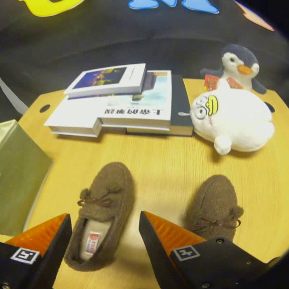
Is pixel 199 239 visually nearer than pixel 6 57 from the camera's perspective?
Yes

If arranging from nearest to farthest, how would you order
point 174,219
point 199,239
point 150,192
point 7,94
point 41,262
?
point 41,262 → point 199,239 → point 174,219 → point 150,192 → point 7,94

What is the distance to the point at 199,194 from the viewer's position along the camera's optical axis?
23.1 centimetres

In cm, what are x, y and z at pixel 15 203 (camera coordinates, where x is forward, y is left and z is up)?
(22.4, 26.4, -14.6)

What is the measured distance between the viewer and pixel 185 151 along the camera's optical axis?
0.336 meters

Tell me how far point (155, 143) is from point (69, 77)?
0.569m

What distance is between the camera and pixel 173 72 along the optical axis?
1.780 ft

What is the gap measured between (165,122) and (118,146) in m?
0.130

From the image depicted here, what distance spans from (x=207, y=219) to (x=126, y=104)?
315 mm

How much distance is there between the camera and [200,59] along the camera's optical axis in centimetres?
48.1

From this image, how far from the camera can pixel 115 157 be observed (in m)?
0.350

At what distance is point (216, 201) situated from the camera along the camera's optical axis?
0.199m

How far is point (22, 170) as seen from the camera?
0.830 ft

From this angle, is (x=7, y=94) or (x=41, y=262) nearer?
(x=41, y=262)

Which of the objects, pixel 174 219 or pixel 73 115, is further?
pixel 73 115

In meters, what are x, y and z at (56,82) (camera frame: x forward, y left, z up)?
(0.635, 0.416, 0.370)

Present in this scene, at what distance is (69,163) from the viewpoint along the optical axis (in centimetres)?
35.6

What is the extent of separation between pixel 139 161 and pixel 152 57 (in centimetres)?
45.9

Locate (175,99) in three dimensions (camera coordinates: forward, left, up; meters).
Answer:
(0.391, -0.086, 0.133)

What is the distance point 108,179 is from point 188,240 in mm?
185

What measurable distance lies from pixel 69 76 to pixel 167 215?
0.730 meters

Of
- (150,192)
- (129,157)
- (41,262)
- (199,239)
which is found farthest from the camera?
(129,157)

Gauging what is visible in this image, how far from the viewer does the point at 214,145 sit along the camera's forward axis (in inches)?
11.47
